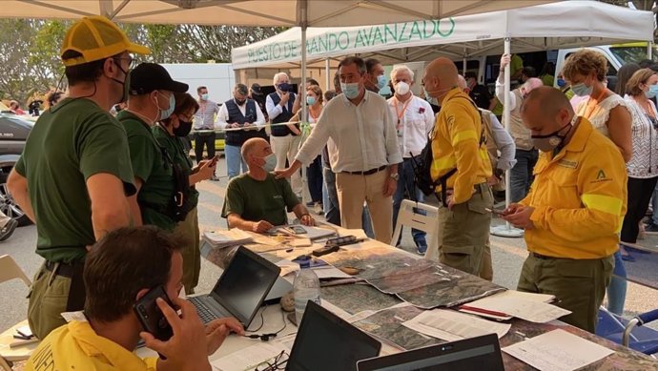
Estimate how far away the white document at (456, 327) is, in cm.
192.4
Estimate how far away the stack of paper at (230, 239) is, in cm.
324.6
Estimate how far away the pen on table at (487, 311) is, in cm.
202.9
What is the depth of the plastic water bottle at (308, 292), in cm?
214.5
